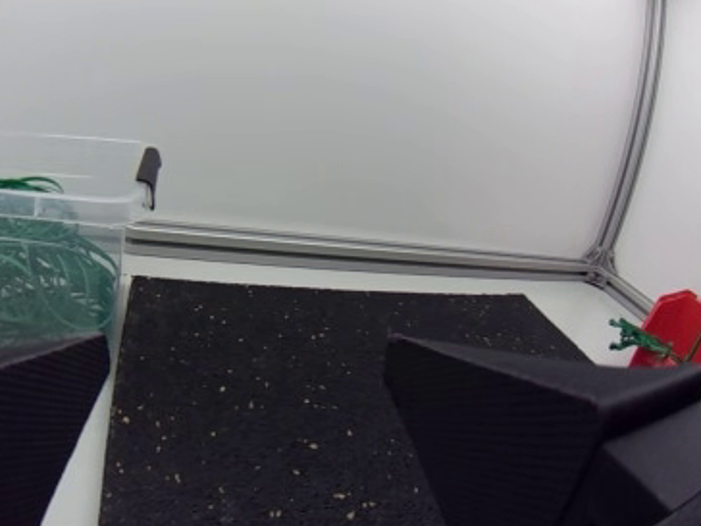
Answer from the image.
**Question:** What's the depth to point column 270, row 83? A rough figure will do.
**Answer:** 0.54 m.

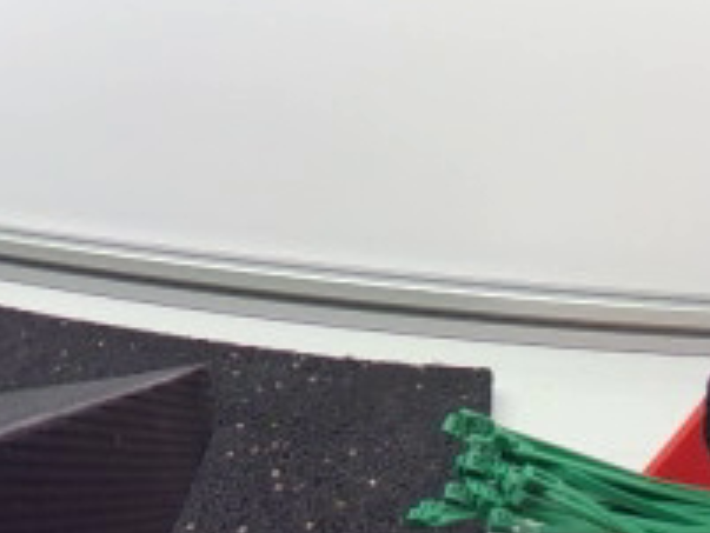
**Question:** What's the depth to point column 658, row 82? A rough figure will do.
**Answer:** 0.58 m.

